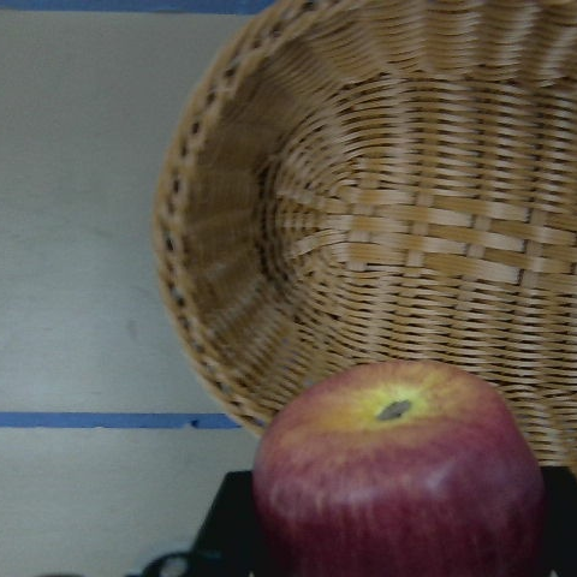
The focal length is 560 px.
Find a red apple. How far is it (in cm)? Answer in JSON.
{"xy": [397, 469], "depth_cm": 12.1}
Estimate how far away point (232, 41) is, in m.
0.234
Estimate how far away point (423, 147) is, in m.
0.297
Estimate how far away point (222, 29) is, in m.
0.299
